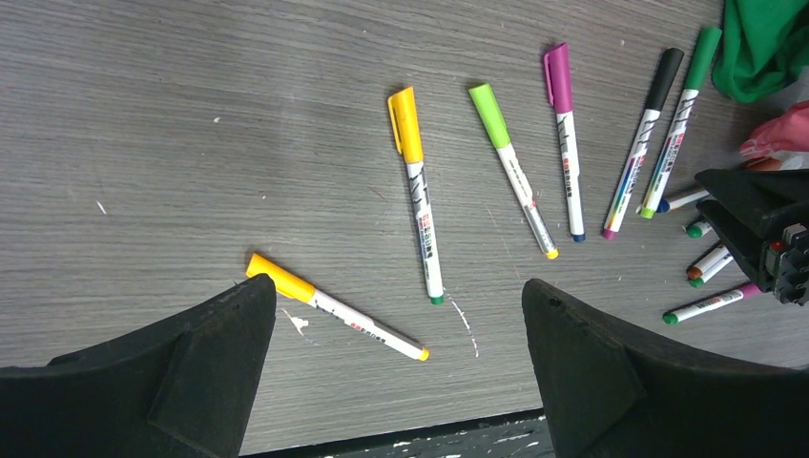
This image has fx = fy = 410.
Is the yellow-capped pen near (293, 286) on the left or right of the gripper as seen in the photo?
Left
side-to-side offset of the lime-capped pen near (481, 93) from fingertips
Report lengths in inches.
Right 1.9 in
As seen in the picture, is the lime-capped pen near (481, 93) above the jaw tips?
Yes
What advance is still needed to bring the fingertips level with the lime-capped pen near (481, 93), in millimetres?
Around 133 mm
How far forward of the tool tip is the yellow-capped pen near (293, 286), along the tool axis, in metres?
Around 0.046 m
